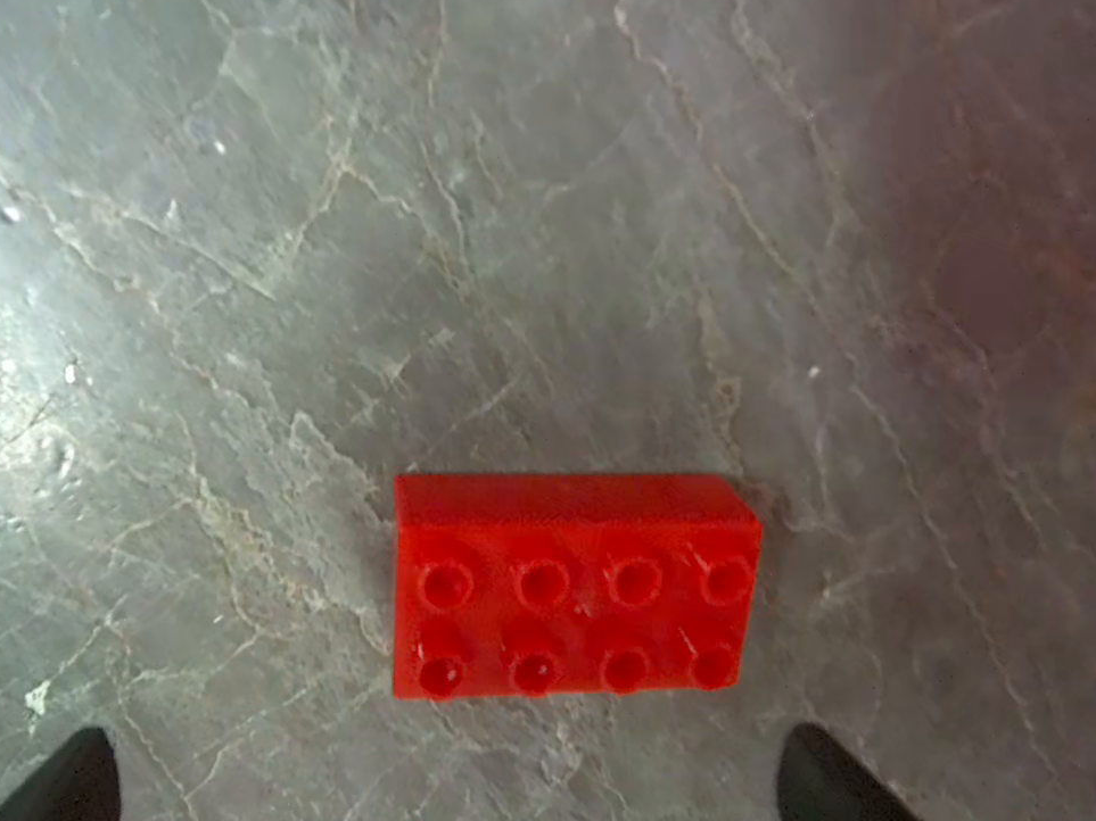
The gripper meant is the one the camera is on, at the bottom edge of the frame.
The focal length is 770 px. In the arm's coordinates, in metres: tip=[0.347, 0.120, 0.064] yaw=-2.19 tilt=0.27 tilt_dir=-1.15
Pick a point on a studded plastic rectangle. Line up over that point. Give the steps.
Studded plastic rectangle: at (570, 581)
Where the gripper would land: (425, 617)
Offset right in the picture ~ 0.025 m
Offset up in the picture ~ 0.005 m
Picture right, in the arm's axes = (cos(yaw), sin(yaw)) = (cos(-2.19), sin(-2.19)) = (-0.580, -0.814)
Picture up, in the arm's axes = (-sin(yaw), cos(yaw)) = (0.814, -0.580)
Move = offset right * picture right + offset up * picture up = 0.025 * (-0.580, -0.814) + 0.005 * (0.814, -0.580) = (-0.010, -0.023) m
Goal = tip + move = (0.347, 0.120) + (-0.010, -0.023) = (0.337, 0.097) m
Distance to move = sqrt((-0.010)**2 + (-0.023)**2) = 0.025 m
Lined up to begin with (within 0.02 m)? 0.025 >= 0.02, so no
